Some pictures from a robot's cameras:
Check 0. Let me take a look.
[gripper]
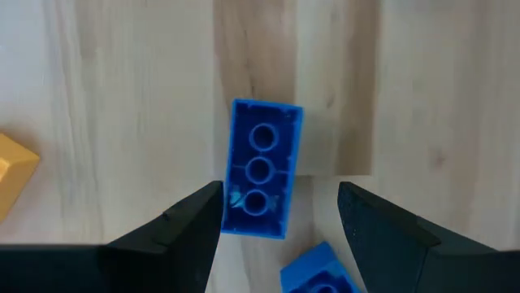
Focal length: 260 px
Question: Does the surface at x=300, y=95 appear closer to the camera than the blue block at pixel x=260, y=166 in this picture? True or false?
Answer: False.

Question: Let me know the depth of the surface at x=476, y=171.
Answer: 150 mm.

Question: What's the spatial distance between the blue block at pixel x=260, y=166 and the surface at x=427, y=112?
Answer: 100 mm.

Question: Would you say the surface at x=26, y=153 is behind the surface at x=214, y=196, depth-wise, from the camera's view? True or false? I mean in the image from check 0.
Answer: True.

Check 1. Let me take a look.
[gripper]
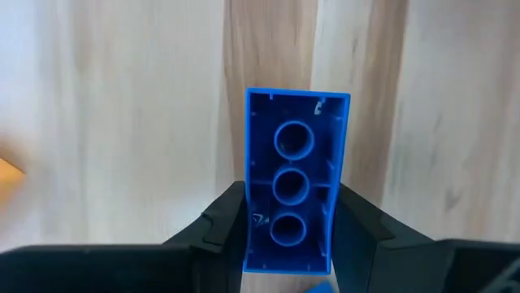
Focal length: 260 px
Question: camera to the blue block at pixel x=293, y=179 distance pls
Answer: 91 mm.

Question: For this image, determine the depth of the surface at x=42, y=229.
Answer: 138 mm.

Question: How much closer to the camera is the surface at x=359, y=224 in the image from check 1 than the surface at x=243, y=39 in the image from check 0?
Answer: 66 mm.

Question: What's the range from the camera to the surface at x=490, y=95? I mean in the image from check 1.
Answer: 138 mm.

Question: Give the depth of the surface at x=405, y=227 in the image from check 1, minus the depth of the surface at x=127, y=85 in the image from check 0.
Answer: -70 mm.

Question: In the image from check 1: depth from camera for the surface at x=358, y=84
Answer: 135 mm.

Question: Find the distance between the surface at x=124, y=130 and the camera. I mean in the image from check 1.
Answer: 133 mm.

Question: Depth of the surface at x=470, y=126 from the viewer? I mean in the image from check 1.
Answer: 140 mm.

